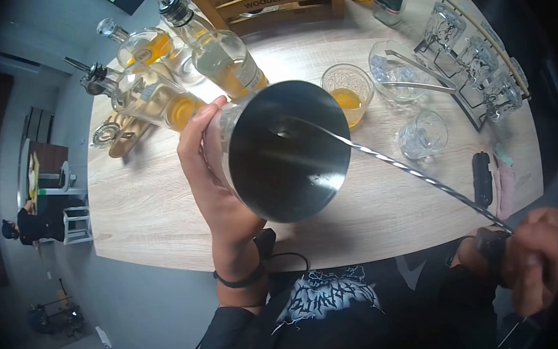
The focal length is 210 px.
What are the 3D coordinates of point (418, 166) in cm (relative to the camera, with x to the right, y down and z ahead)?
(26.5, -1.8, 32.3)

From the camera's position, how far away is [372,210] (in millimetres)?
336

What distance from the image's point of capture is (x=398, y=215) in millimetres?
325

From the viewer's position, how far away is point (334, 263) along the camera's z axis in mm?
344

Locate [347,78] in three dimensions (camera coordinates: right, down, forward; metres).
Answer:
(0.117, -0.160, 0.302)

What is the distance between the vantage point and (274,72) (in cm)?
39.2

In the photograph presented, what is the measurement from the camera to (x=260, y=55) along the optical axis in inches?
15.59

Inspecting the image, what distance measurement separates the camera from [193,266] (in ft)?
1.34

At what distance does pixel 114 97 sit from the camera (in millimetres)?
231

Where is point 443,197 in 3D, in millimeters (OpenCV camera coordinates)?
(326, 39, 306)

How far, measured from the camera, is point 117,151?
1.451 feet

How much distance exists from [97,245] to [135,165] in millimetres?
378

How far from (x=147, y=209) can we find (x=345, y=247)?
466 millimetres

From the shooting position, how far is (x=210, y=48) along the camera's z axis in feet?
0.96

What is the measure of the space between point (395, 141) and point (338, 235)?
7.97 inches
